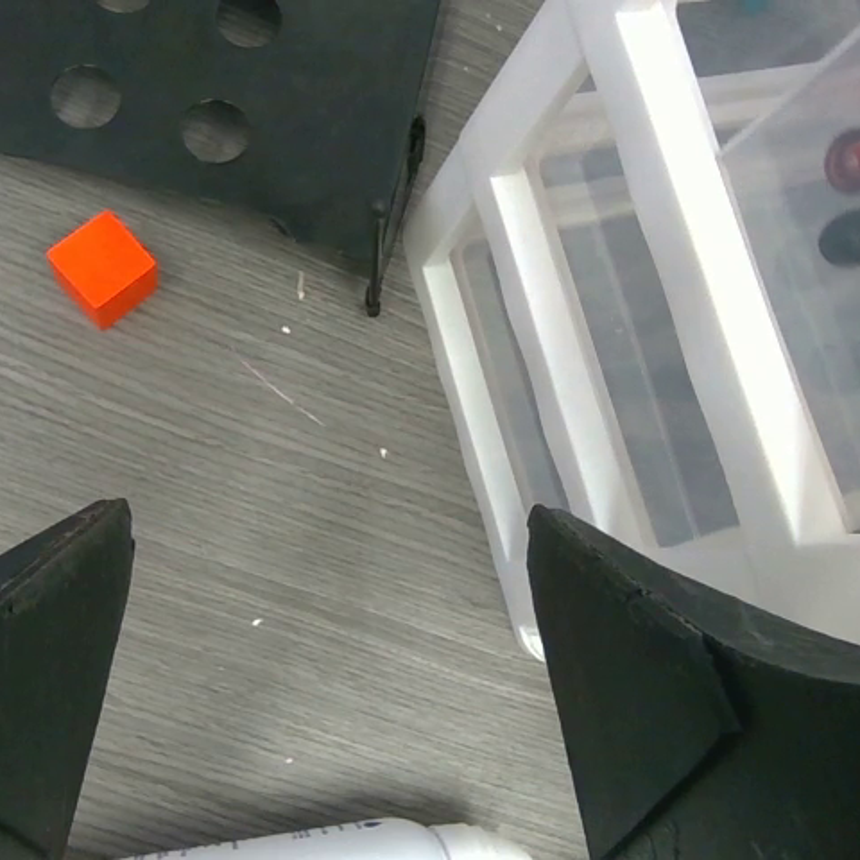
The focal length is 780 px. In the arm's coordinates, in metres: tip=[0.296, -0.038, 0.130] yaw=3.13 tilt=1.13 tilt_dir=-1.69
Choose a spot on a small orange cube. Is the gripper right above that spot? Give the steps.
Small orange cube: pixel (101, 258)
Where the gripper would land: (257, 568)
Error right in the picture ≈ -0.054 m
Error up in the picture ≈ 0.093 m
Picture right, in the arm's axes = (cos(yaw), sin(yaw)) = (cos(3.13), sin(3.13)) = (-1.000, 0.012)
Picture up, in the arm's axes = (-sin(yaw), cos(yaw)) = (-0.012, -1.000)
Move = error right * picture right + error up * picture up = -0.054 * (-1.000, 0.012) + 0.093 * (-0.012, -1.000) = (0.053, -0.094) m
Goal = tip + move = (0.296, -0.038) + (0.053, -0.094) = (0.349, -0.132) m
Length of the move = sqrt(0.053^2 + (-0.094)^2) = 0.108 m
Lined up (within 0.02 m)? 0.108 >= 0.02, so no
